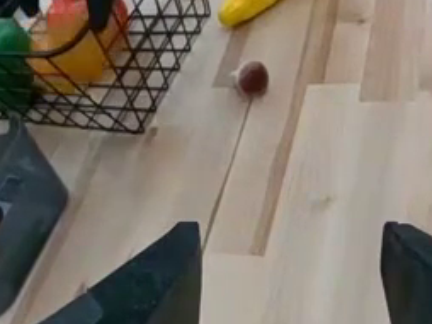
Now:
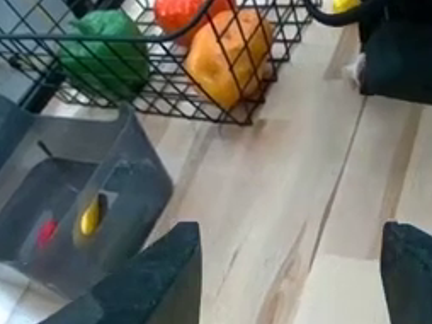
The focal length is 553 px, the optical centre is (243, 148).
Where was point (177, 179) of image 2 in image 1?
[72, 189]
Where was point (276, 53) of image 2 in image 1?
[165, 62]
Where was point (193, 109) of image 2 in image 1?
[86, 120]
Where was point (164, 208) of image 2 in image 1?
[59, 218]
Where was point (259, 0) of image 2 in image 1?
[146, 11]
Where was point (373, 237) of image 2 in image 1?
[255, 234]
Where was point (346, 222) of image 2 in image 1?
[231, 222]
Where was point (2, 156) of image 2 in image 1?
out of view
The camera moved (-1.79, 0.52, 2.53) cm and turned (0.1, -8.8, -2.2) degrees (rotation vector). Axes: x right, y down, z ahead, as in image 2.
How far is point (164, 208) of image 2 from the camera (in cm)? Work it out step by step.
Same point in image 1: (59, 218)
Lens distortion: small
Without the rotation = (59, 218) rotated by (-0.1, 8.8, 2.2) degrees = (147, 211)
Disparity in x = 147 - 164 = -17 px
Pixels from centre = 147 - 243 = -96 px
Depth = (focal length × move right - pixels from centre × move ahead) / disparity = (553 × (-1.79) - (-96) × 2.53) / (-17) = (-989.87 - (-242.88)) / (-17) = -746.99 / (-17) = 43.9 cm
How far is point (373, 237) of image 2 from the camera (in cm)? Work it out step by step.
Same point in image 1: (255, 234)
Lens distortion: small
Without the rotation = (255, 234) rotated by (-0.1, 8.8, 2.2) degrees = (338, 238)
Disparity in x = 338 - 373 = -35 px
Pixels from centre = 338 - 243 = 95 px
Depth = (focal length × move right - pixels from centre × move ahead) / disparity = (553 × (-1.79) - 95 × 2.53) / (-35) = (-989.87 - 240.35) / (-35) = -1230.22 / (-35) = 35.1 cm
